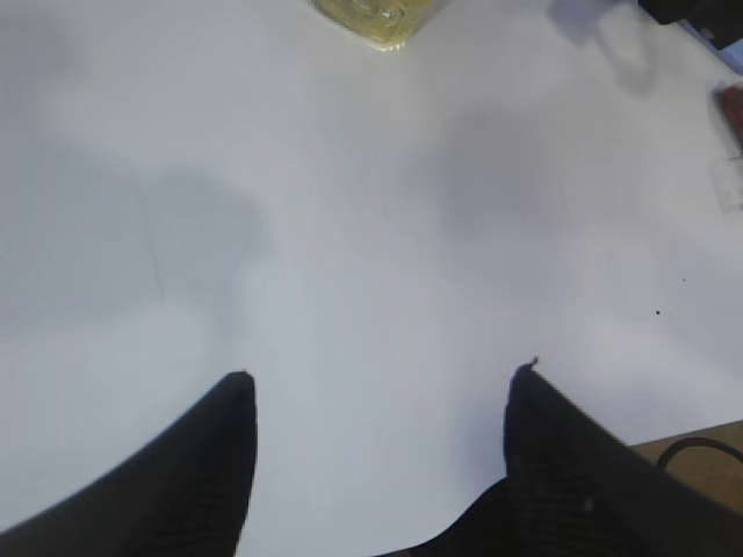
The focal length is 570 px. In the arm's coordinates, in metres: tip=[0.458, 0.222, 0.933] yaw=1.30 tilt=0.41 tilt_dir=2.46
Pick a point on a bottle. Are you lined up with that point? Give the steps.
Bottle: at (388, 22)
Where the gripper would land: (318, 323)
Offset right in the image ≈ 0.033 m
Offset up in the image ≈ 0.151 m
Image right, in the arm's axes = (cos(yaw), sin(yaw)) = (cos(1.30), sin(1.30)) = (0.267, 0.964)
Image up, in the arm's axes = (-sin(yaw), cos(yaw)) = (-0.964, 0.267)
Move = offset right · image right + offset up · image up = 0.033 · (0.267, 0.964) + 0.151 · (-0.964, 0.267) = (-0.137, 0.072) m
Target = tip + move = (0.458, 0.222) + (-0.137, 0.072) = (0.321, 0.294) m
Length of the move = √((-0.137)² + 0.072²) = 0.155 m
Lined up (within 0.02 m)? 0.155 ≥ 0.02, so no
